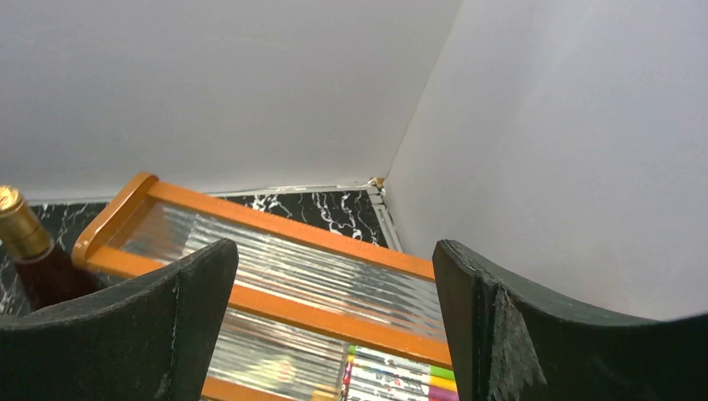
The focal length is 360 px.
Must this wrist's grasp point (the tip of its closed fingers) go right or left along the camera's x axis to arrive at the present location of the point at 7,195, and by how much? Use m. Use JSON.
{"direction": "left", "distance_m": 0.260}

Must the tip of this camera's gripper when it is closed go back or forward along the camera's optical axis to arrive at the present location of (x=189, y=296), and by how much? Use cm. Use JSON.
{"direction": "back", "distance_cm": 4.5}

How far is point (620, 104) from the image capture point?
392mm

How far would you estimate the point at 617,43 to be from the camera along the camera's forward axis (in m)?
0.397

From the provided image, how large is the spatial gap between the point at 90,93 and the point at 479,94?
64.5cm

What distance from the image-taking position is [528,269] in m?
0.515

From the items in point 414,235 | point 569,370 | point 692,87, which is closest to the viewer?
point 569,370

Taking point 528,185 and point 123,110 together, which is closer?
point 528,185

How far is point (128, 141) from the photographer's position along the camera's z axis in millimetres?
656

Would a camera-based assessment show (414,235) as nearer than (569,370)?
No

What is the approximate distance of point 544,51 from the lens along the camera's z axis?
49.1cm

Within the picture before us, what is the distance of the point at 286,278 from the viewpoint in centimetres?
32.1

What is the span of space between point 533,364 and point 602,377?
1.6 centimetres

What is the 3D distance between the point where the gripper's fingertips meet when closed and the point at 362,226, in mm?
620

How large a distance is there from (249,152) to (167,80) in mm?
198

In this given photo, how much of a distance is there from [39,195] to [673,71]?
0.927 meters

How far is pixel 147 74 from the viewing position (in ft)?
1.892

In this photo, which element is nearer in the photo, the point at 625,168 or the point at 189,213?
the point at 189,213

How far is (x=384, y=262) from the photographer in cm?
34.7

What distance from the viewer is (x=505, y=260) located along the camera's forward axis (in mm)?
560

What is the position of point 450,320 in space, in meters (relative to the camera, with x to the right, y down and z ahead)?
(0.033, 0.040, 0.126)

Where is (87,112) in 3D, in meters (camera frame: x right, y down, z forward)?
(-0.448, -0.154, 0.599)

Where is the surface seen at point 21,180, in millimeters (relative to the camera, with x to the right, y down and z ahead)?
(-608, -43, 653)

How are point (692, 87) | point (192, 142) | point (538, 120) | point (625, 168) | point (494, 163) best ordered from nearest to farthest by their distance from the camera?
point (692, 87), point (625, 168), point (538, 120), point (494, 163), point (192, 142)

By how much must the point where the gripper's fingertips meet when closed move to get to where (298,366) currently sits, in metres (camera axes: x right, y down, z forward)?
(-0.056, 0.166, 0.260)

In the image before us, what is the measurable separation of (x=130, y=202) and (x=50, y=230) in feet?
1.409

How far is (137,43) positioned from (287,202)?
37.6 centimetres
